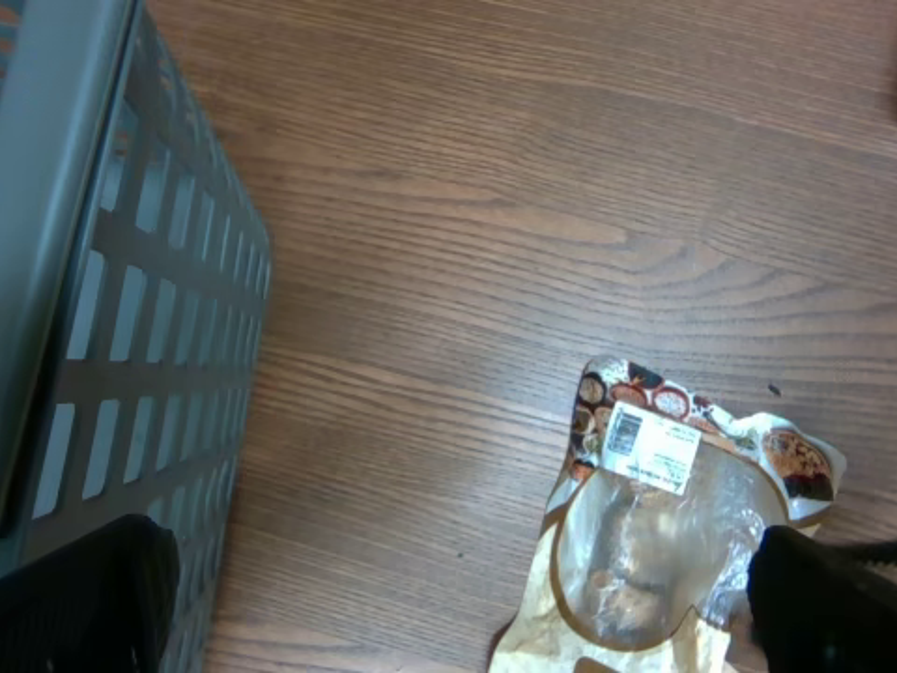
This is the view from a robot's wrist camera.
Relative to the fingertips, the closer of the white barcode label at x=649, y=449 and the grey basket at x=64, y=240 is the grey basket.
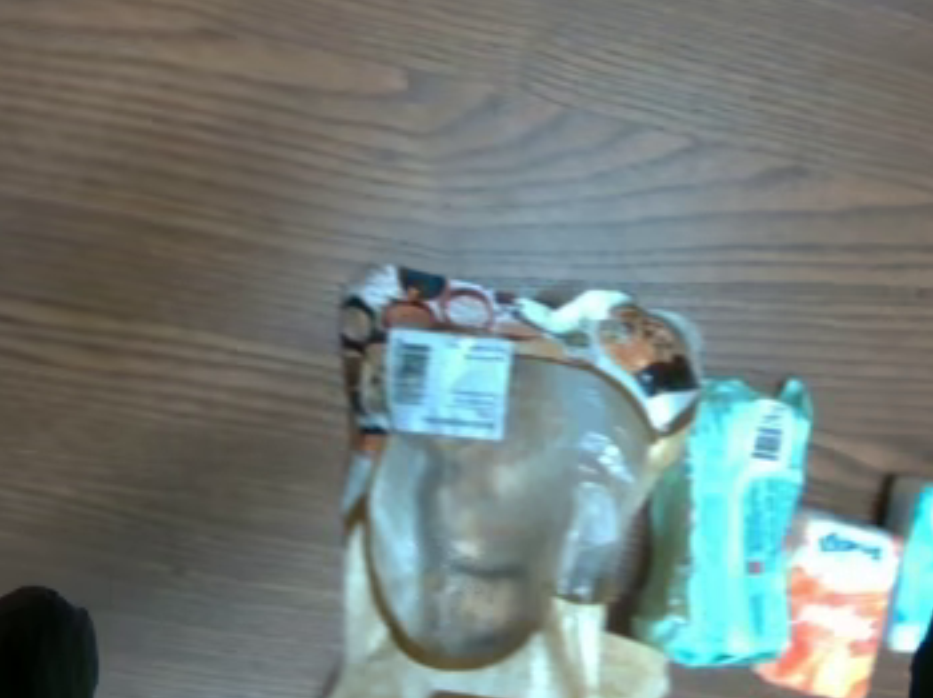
Relative to the fingertips, the closer of the teal tissue pack at x=715, y=598 and the white barcode label at x=449, y=371 is the white barcode label.
